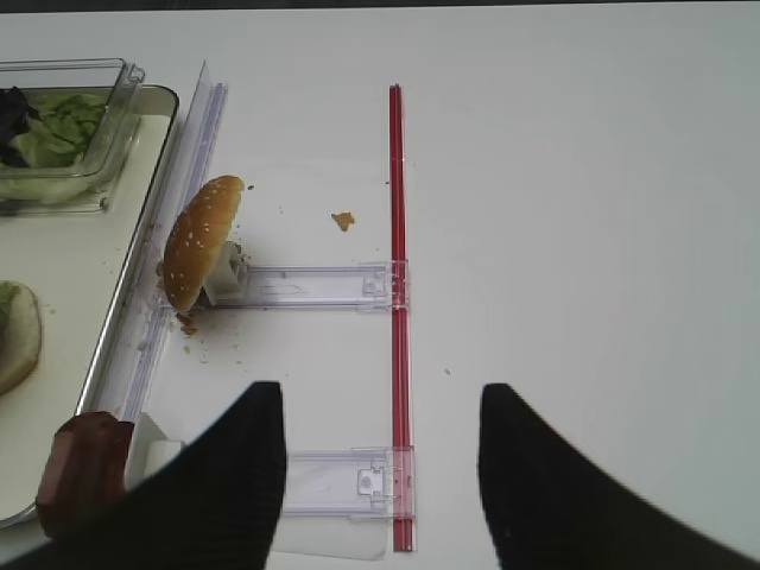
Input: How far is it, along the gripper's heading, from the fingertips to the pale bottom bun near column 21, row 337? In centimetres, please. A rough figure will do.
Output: About 23 cm, forward only.
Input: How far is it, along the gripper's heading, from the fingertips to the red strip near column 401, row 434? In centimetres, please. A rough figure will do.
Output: About 19 cm, forward only.
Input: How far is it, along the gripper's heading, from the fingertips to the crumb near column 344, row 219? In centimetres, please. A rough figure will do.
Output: About 33 cm, forward only.
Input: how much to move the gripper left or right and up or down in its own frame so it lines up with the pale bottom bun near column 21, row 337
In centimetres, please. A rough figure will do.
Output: Move 23 cm to the left and 10 cm down.
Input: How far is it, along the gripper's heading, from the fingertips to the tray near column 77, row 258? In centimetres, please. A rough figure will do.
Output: About 30 cm, forward only.
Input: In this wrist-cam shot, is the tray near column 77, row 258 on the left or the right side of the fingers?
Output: That's left.
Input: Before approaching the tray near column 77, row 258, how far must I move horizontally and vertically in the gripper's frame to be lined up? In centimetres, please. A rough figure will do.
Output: In gripper coordinates, pointing the fingers straight at the tray near column 77, row 258 calls for a shift of 22 cm to the left and 8 cm down.
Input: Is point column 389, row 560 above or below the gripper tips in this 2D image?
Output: In the 2D image, point column 389, row 560 is below the gripper tips.
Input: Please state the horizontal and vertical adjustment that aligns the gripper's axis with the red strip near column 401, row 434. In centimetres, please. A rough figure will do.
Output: The in-plane displacement from the gripper axis to the red strip near column 401, row 434 amounts to 1 cm to the right and 14 cm down.
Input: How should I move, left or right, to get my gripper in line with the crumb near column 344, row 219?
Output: The crumb near column 344, row 219? left.
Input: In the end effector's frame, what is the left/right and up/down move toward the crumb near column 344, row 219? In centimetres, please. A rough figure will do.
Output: Aligning the claw with the crumb near column 344, row 219 in the gripper frame takes 3 cm to the left and 6 cm down.
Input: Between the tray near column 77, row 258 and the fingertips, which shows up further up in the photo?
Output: In the photo, the tray near column 77, row 258 appears further up.
